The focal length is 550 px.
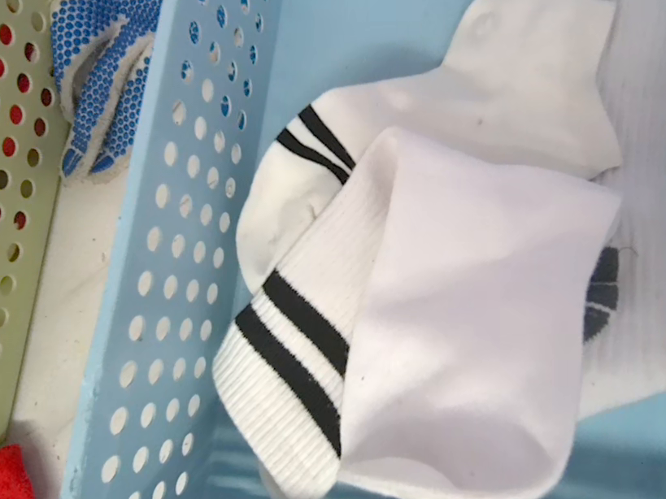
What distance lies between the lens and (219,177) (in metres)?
0.237

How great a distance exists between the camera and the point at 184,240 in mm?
218

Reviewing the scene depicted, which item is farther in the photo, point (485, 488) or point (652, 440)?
point (652, 440)

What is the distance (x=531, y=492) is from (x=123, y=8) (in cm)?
28.7

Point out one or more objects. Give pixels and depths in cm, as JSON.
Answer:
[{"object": "blue basket", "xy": [163, 185], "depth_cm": 20.1}]

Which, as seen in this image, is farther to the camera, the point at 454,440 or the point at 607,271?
the point at 607,271

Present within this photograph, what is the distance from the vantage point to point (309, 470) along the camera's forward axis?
0.671 ft

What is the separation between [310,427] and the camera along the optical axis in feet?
0.684

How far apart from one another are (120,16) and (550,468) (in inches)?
11.15

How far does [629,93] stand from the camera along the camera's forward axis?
224 mm

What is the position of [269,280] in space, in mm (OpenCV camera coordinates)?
(-25, 11, 219)

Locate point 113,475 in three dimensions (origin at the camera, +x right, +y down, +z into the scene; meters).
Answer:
(-0.075, 0.072, 0.194)

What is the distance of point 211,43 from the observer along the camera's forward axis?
0.221 meters

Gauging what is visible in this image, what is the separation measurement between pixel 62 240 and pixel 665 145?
291mm

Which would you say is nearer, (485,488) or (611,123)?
(485,488)

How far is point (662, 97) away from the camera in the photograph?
222mm

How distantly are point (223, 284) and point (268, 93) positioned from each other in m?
0.091

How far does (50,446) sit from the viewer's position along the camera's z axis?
278mm
